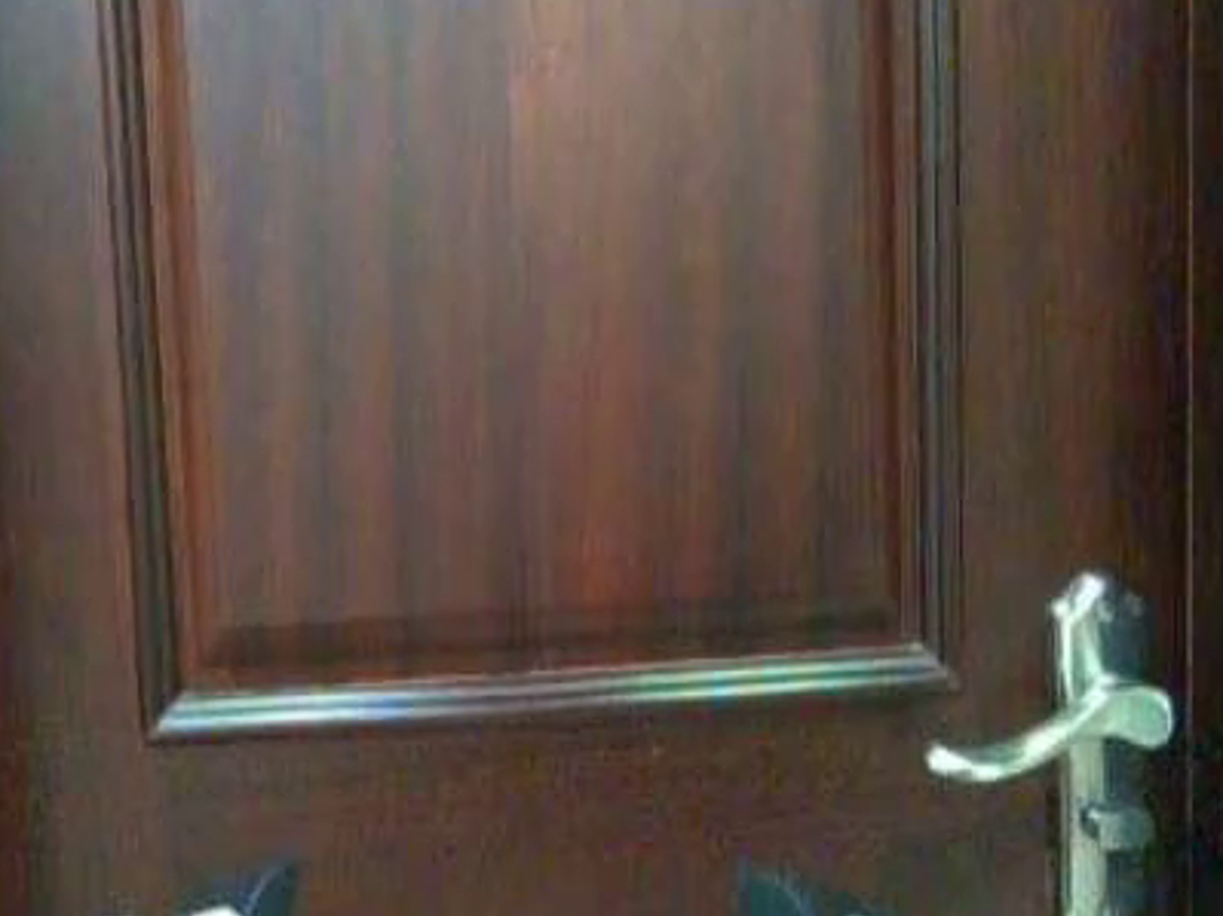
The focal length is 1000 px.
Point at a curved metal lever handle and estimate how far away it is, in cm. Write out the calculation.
Location: (1120, 709)
Edges: (928, 755), (1168, 705)
Size in pixels = √((1168 − 928)² + (755 − 705)²) = 245 px
Physical size ≈ 11.3 cm
Depth = focal length × physical size / size in pixels = 1000 × 11.3 / 245 = 46.1 cm
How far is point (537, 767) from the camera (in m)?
0.540
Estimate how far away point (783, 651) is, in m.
0.534
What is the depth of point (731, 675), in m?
0.532
